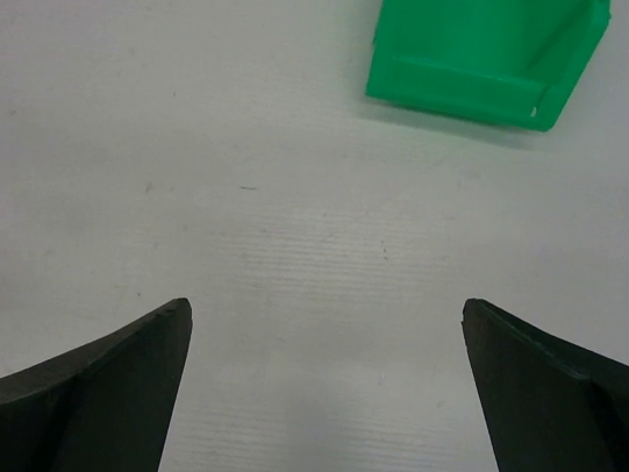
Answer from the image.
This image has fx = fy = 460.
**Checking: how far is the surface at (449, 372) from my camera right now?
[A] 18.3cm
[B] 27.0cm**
[B] 27.0cm

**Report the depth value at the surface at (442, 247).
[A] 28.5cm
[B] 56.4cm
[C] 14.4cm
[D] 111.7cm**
[A] 28.5cm

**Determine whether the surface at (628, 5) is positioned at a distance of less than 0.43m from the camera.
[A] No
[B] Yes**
[B] Yes

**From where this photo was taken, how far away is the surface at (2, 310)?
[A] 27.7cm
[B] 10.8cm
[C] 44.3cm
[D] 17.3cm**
[A] 27.7cm

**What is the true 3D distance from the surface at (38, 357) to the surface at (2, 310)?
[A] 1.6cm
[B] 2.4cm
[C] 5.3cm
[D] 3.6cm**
[D] 3.6cm

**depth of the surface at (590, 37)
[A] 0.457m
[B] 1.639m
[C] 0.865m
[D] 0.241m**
[D] 0.241m

